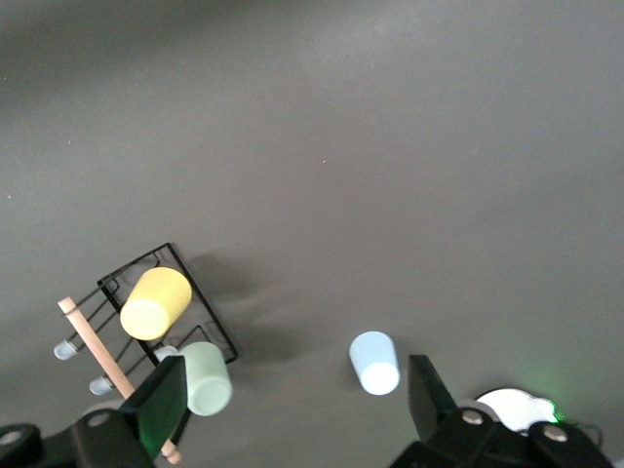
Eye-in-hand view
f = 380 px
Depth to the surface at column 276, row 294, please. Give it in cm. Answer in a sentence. The distance from the camera to the surface at column 276, row 294 comes out to 62.0 cm.
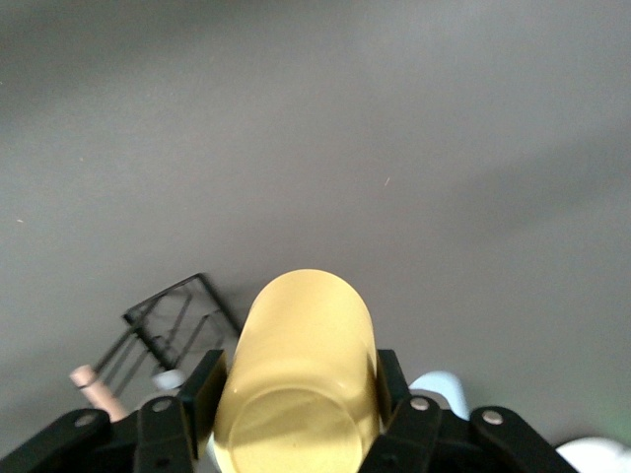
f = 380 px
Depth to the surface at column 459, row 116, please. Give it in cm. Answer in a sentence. The distance from the camera to the surface at column 459, row 116 comes out to 43.5 cm.
